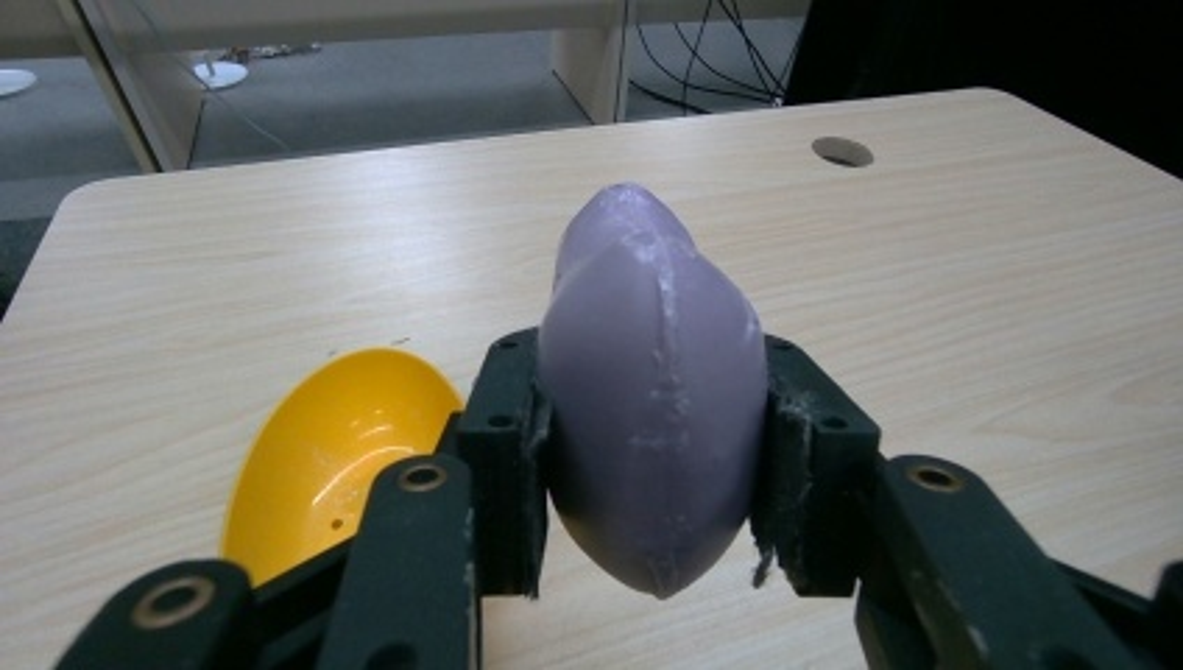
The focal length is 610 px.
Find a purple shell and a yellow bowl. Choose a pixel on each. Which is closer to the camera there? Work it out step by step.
Purple shell: pixel (651, 339), depth: about 7.4 cm
Yellow bowl: pixel (364, 411), depth: about 23.3 cm
Compare the depths: 7.4 < 23.3
Answer: purple shell
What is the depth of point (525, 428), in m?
0.077
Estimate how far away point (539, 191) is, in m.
0.426
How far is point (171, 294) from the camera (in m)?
0.327
